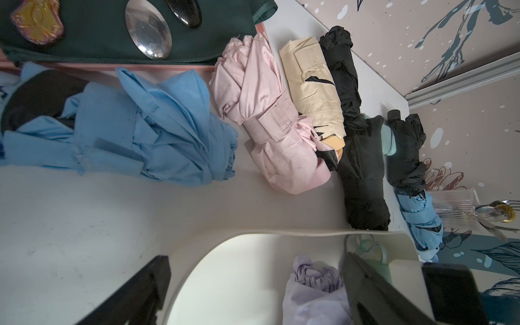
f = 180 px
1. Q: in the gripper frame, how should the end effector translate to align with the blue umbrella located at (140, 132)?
7.8cm left; 4.7cm up.
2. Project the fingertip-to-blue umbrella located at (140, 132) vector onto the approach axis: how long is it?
~5.5cm.
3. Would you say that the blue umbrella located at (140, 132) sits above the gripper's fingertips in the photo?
Yes.
